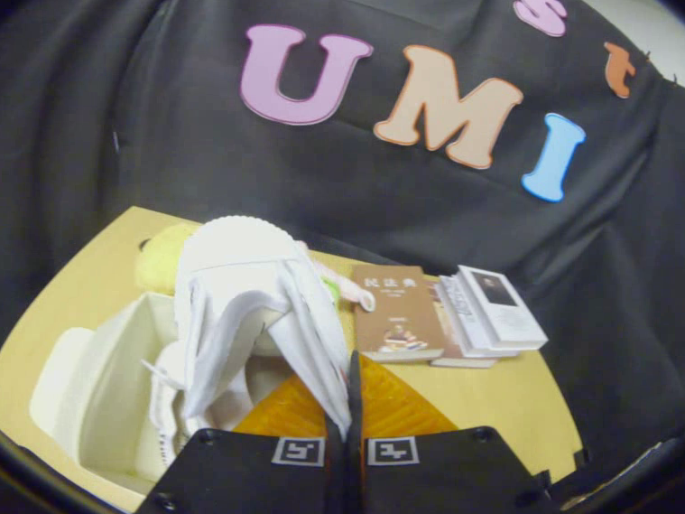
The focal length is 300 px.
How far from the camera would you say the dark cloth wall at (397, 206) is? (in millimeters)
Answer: 816 mm
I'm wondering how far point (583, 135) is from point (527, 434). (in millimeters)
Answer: 957 mm
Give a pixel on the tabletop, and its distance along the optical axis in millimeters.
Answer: (496, 400), 479 mm
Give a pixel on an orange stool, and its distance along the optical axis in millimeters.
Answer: I don't see the orange stool anywhere in the frame.
